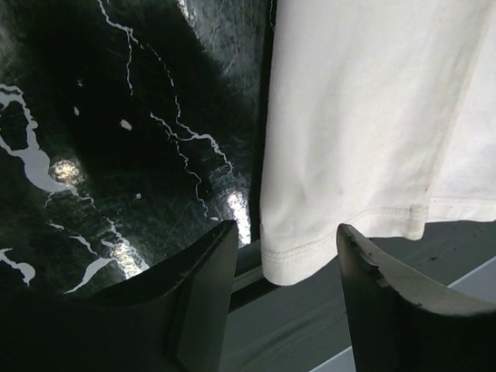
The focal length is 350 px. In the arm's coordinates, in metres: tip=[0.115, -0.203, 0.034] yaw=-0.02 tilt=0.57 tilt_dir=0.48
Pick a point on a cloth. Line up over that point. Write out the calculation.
Cloth: pixel (426, 80)
Going straight down, the gripper lands at: (268, 208)
Error right in the picture ≈ 0.084 m
Error up in the picture ≈ 0.048 m
Picture right, in the arm's axes = (cos(yaw), sin(yaw)) = (cos(-0.02), sin(-0.02)) = (1.000, -0.020)
Picture up, in the arm's axes = (-sin(yaw), cos(yaw)) = (0.020, 1.000)
Move = error right × picture right + error up × picture up = 0.084 × (1.000, -0.020) + 0.048 × (0.020, 1.000) = (0.085, 0.046) m
New position = tip + move = (0.115, -0.203) + (0.085, 0.046) = (0.200, -0.157) m
Length of the move = √(0.085² + 0.046²) = 0.097 m
Lined up to begin with (within 0.02 m)? 0.097 ≥ 0.02, so no
